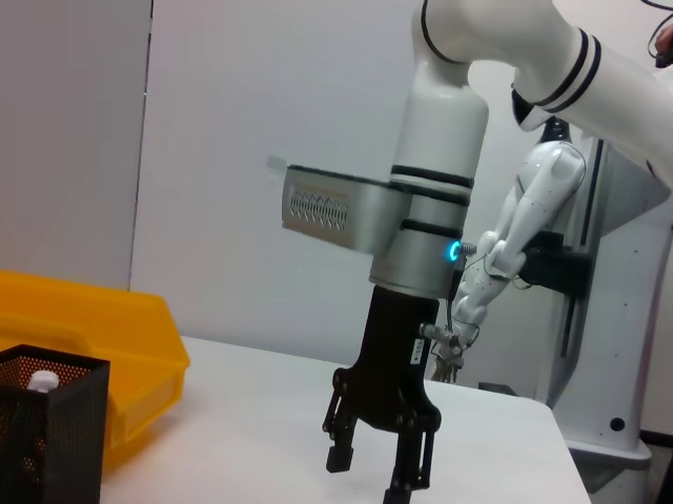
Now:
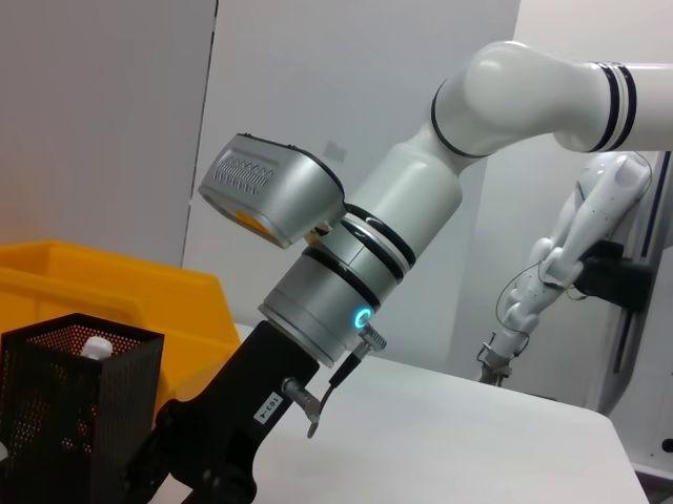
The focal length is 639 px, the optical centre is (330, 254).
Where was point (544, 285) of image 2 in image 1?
[490, 277]
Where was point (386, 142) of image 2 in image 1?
[326, 152]
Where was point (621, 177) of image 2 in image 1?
[557, 170]
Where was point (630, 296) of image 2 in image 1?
[572, 283]
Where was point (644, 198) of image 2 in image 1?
[580, 189]
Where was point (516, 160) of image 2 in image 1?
hidden
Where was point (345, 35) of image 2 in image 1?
[280, 49]
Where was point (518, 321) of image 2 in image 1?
[468, 314]
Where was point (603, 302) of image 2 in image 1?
[546, 291]
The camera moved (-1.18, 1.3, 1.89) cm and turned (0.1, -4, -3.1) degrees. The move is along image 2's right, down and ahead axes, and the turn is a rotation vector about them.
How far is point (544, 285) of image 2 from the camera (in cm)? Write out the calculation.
Match in image 1: (490, 277)
Lens distortion: small
Without the rotation = (490, 277) rotated by (-0.1, 4, 3.1) degrees = (537, 289)
Parallax in x = 537 − 544 = -7 px, too small to triangulate
Estimated depth ≈ 186.7 cm
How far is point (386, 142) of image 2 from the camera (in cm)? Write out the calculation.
Match in image 1: (326, 152)
Lens distortion: small
Without the rotation = (326, 152) rotated by (-0.1, 4, 3.1) degrees = (376, 154)
Parallax in y = 154 − 142 = 12 px
Pixels from centre = 154 − 254 = -100 px
Depth = (focal length × move down − pixels from centre × move ahead) ÷ parallax = (639 × 1.3 − (-100) × 1.89) ÷ 12 = (830.7 − (-189)) ÷ 12 = 1019.7 ÷ 12 = 85.0 cm
